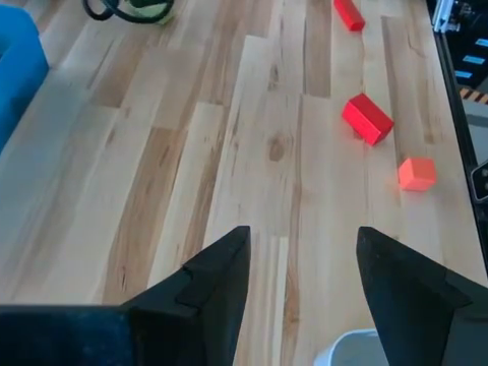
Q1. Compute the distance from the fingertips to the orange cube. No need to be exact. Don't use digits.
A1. Three hundred fourteen millimetres.

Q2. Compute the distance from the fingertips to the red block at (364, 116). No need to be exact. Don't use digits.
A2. Three hundred thirty-eight millimetres.

